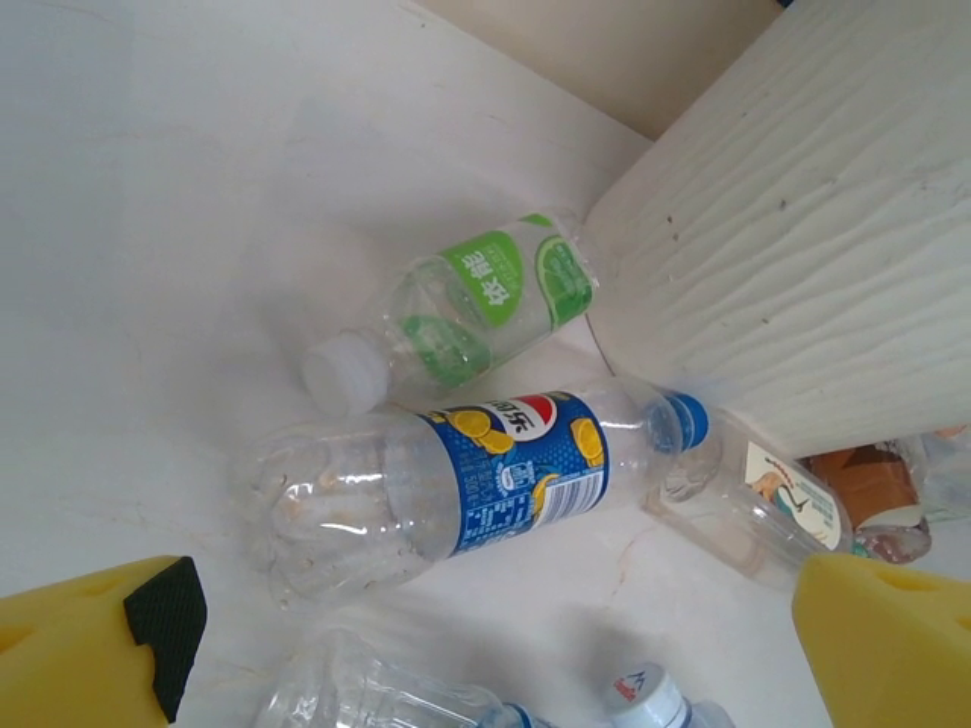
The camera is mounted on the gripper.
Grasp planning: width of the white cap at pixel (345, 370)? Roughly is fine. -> 3 cm
